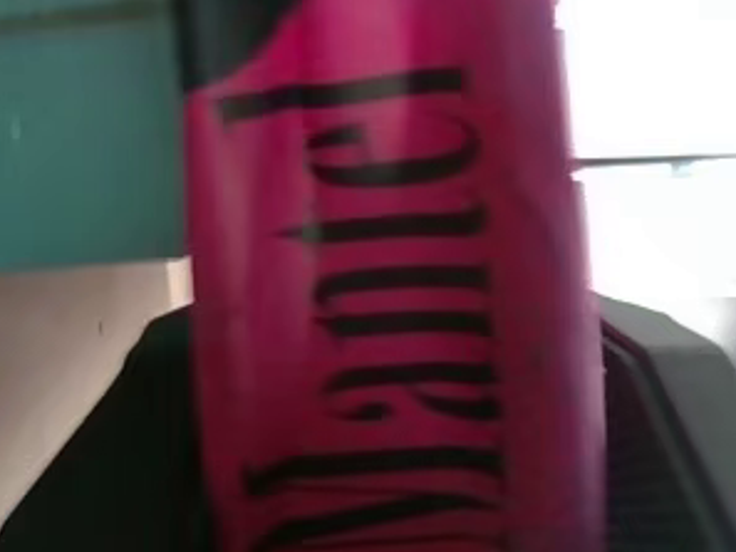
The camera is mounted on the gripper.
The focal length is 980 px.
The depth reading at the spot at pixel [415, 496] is 6.2 cm.
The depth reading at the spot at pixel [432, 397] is 6.1 cm.
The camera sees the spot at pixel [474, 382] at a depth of 6.1 cm.
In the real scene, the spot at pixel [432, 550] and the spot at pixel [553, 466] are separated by 0.9 cm, point to point.
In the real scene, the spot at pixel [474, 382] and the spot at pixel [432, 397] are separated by 0.3 cm, point to point.
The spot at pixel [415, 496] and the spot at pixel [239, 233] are 2.0 cm apart.
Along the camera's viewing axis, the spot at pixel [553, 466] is 6.3 cm out.
